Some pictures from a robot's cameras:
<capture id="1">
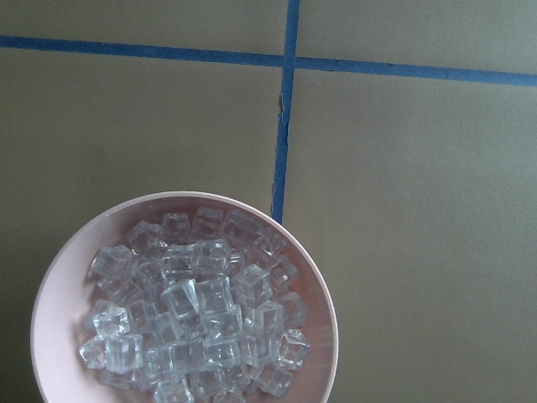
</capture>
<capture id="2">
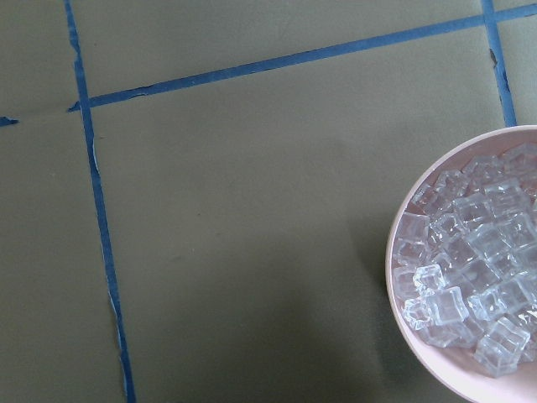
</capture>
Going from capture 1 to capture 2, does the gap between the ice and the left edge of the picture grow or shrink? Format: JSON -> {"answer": "grow"}
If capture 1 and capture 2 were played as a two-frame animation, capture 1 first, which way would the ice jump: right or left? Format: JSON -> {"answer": "right"}
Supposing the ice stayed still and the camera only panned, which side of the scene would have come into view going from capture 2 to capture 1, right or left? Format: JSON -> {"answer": "right"}
